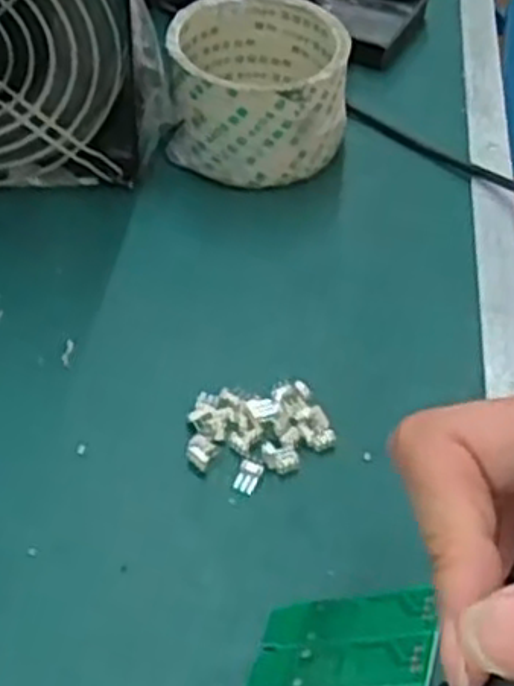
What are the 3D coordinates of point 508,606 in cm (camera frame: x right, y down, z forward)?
(4.4, 4.5, 17.9)

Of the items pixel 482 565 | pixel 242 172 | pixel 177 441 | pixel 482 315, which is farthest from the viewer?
pixel 242 172

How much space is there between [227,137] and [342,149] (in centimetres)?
6.6

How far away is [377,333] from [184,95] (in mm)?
137

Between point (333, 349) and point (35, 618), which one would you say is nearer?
point (35, 618)

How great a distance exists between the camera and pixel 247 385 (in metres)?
0.37

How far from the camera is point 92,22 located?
14.98 inches

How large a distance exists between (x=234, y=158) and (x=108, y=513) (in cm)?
17.6

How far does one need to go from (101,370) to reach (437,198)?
18.1 centimetres

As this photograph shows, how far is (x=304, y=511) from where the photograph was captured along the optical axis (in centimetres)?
33.4

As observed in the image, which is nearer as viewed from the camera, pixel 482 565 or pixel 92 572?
pixel 482 565

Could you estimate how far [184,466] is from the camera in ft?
1.13

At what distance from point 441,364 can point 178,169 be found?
0.519ft

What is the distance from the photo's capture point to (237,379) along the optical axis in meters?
0.37

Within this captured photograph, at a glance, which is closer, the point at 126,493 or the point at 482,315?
the point at 126,493

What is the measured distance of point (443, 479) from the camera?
0.20 meters

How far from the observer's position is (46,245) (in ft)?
1.37

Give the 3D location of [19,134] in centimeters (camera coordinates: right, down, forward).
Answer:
(-10.3, -9.0, 41.5)

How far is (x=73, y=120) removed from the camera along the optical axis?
41.2 cm

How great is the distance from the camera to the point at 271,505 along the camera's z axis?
335 mm

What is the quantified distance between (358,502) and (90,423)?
9.7 cm

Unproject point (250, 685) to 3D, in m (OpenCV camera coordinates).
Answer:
(-0.002, 0.095, 0.294)

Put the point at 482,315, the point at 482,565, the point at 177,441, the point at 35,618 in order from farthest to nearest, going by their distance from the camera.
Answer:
the point at 482,315
the point at 177,441
the point at 35,618
the point at 482,565
